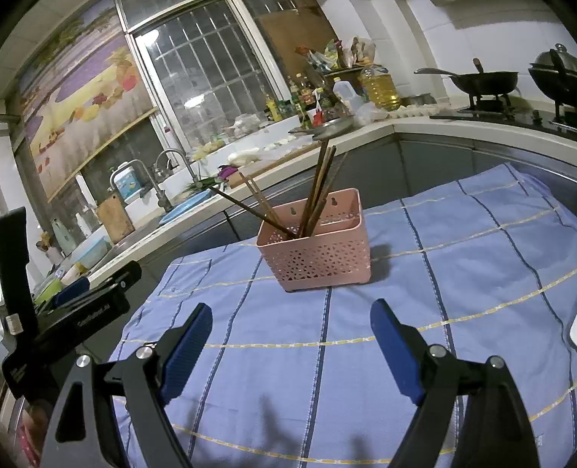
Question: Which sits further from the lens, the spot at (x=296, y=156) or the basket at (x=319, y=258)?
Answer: spot at (x=296, y=156)

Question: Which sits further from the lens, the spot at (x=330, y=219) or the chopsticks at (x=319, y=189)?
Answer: spot at (x=330, y=219)

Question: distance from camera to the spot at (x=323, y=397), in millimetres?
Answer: 217

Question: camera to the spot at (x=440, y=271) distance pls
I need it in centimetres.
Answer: 28.8

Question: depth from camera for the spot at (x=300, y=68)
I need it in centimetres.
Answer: 116.2

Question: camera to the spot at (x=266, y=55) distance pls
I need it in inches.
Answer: 43.5

